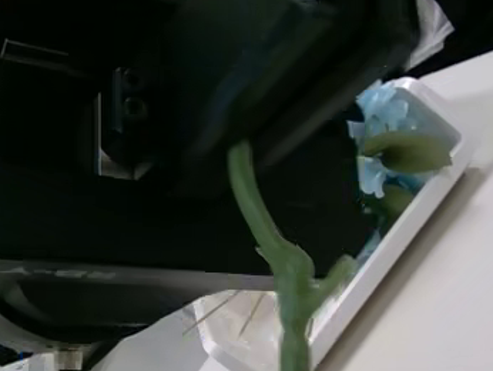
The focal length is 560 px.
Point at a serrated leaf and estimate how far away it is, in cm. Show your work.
Pixel: (402, 153)
Edge pixels: (406, 131), (406, 173)
Size in pixels = 173 - 131 = 42 px
Real size ≈ 4.6 cm
Distance = focal length * real size / size in pixels = 560 * 4.6 / 42 = 61.3 cm
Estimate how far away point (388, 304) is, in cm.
58.6
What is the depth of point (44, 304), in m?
0.152
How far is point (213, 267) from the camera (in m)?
0.127
